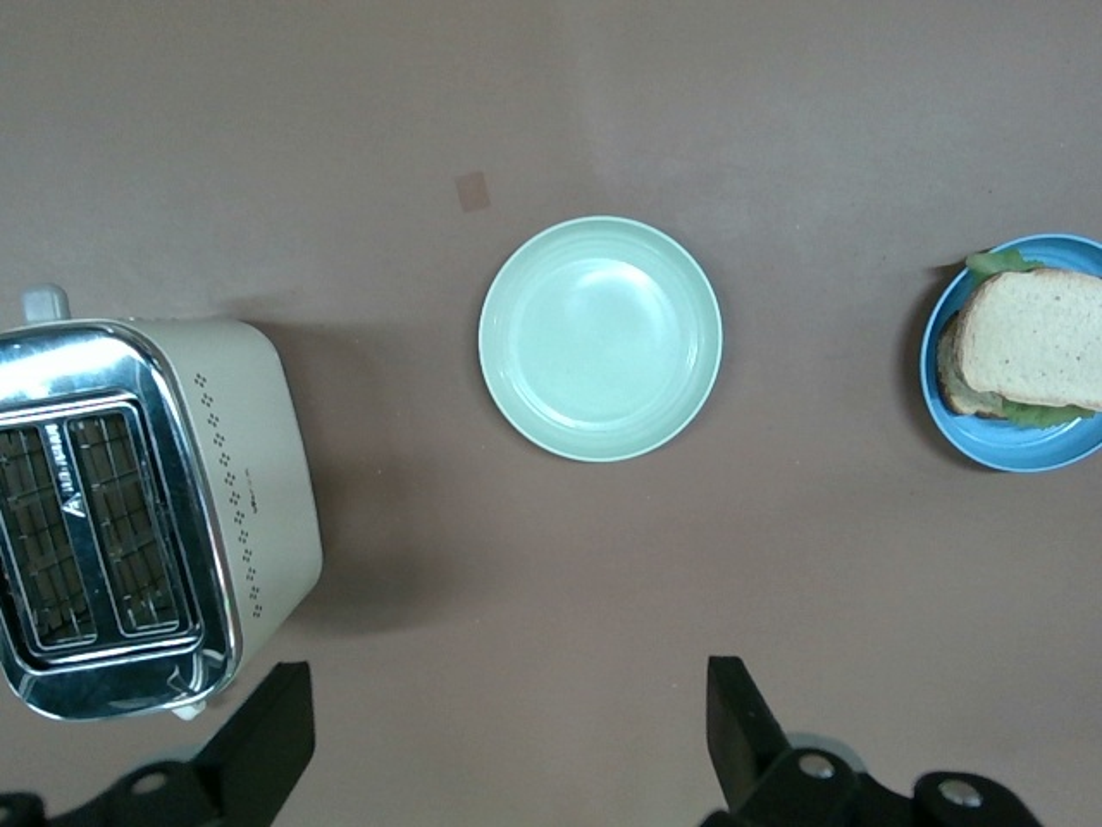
Query: Is the mint-green plate nearer the camera than the toaster, or is it the reverse?
a: the toaster
b: the mint-green plate
Result: a
Query: the mint-green plate, width
a: 200 millimeters
b: 105 millimeters
c: 379 millimeters
Result: a
